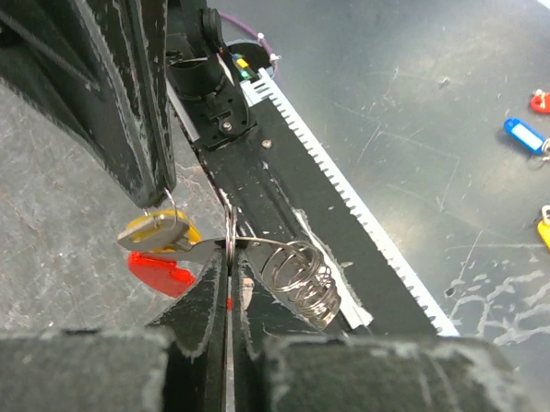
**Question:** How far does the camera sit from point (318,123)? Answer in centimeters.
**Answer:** 48.3 centimeters

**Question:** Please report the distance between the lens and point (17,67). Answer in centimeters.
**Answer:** 12.2 centimeters

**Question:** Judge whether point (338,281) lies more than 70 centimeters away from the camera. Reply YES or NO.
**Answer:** NO

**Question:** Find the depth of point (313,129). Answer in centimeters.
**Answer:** 48.0 centimeters

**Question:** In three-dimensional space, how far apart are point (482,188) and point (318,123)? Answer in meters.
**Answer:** 0.187 meters

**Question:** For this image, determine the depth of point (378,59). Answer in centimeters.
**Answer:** 51.5 centimeters

